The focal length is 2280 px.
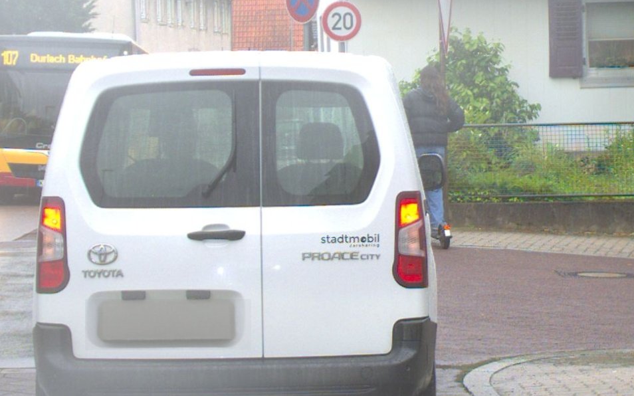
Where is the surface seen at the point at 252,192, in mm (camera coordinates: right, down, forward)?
(-274, -23, 9660)

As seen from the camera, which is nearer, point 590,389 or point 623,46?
point 590,389

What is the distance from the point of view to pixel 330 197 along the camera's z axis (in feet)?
31.7

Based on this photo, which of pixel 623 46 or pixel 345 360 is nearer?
pixel 345 360

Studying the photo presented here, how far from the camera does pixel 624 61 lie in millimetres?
34044

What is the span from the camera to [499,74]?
33.1 m

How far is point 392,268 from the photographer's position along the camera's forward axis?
31.7ft

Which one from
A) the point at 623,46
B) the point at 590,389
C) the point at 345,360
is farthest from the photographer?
the point at 623,46

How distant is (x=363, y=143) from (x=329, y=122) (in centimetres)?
17

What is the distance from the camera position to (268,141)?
9.60m

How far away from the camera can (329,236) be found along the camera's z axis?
9625 millimetres

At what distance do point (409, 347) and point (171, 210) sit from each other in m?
1.16

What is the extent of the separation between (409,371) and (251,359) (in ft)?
2.18

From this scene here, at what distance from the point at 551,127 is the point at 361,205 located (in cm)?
2472

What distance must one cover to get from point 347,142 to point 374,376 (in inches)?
39.0

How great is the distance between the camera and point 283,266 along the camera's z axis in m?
9.60

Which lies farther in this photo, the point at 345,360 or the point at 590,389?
the point at 590,389

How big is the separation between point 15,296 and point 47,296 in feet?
0.68

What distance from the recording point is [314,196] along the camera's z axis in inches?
381

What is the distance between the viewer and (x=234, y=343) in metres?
9.66

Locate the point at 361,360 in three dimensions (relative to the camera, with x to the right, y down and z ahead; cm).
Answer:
(19, 68, 964)

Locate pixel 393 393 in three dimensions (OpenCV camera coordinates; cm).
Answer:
(32, 81, 954)

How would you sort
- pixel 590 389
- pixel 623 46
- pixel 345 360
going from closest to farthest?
pixel 345 360, pixel 590 389, pixel 623 46
